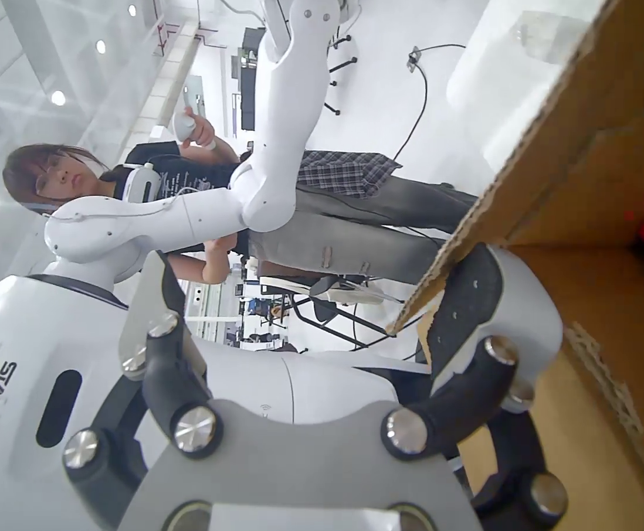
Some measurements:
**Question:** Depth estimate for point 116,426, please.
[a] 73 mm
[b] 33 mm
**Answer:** [a]

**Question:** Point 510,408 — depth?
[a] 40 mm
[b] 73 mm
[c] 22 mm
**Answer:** [b]

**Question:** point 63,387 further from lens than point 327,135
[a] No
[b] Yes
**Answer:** [a]

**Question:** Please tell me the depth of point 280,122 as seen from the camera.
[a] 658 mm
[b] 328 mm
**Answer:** [b]

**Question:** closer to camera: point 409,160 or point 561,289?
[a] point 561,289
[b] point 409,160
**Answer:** [a]

